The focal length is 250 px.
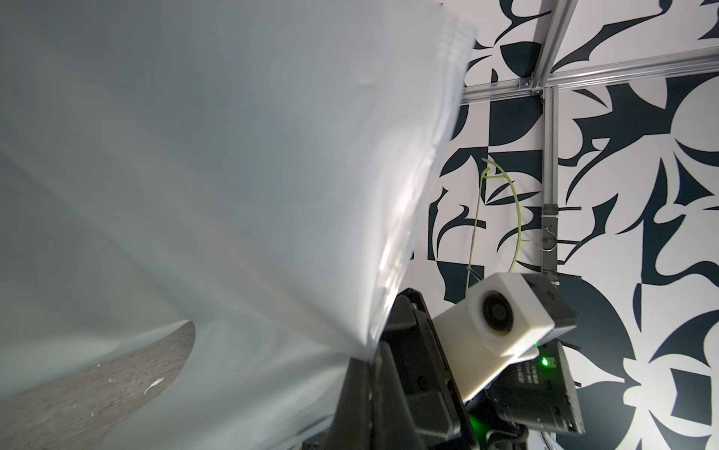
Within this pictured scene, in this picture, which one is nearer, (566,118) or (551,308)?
(551,308)

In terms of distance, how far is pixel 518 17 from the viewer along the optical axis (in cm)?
51.0

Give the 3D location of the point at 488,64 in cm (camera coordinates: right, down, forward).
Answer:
(31.4, -36.4, 64.6)

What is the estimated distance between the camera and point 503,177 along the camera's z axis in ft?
2.310

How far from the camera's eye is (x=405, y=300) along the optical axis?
7.17 inches

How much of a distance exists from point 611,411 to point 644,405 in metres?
0.063

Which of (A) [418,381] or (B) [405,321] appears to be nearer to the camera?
(A) [418,381]

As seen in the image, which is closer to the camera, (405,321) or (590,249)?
(405,321)

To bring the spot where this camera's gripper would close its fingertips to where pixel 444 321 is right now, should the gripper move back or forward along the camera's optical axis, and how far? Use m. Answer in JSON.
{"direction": "forward", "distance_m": 0.079}

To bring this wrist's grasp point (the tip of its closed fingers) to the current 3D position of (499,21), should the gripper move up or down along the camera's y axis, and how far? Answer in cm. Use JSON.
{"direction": "up", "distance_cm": 42.9}

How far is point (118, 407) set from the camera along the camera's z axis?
0.213m

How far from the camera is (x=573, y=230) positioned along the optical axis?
63.1 centimetres

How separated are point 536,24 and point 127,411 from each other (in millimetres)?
833

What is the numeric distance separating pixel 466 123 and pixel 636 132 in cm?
38.7

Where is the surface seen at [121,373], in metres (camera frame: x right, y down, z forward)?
(-0.209, 0.125, 0.215)

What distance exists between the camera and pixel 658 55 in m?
0.566

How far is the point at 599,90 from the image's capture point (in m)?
0.635

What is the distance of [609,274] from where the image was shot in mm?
597

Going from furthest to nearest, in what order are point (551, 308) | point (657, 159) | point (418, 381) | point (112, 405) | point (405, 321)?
point (657, 159)
point (112, 405)
point (405, 321)
point (418, 381)
point (551, 308)

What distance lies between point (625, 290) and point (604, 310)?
6.3cm

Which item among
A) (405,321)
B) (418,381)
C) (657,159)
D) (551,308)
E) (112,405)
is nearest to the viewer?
(551,308)

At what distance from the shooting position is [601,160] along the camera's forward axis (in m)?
0.622

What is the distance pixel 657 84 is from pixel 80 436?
1.088 m

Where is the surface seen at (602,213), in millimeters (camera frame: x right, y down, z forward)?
(575, -5, 612)

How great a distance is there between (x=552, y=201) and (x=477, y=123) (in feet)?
0.930

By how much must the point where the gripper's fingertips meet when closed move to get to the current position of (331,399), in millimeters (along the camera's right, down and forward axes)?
(-18, 37, 33)

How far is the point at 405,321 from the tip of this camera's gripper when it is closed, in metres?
0.079
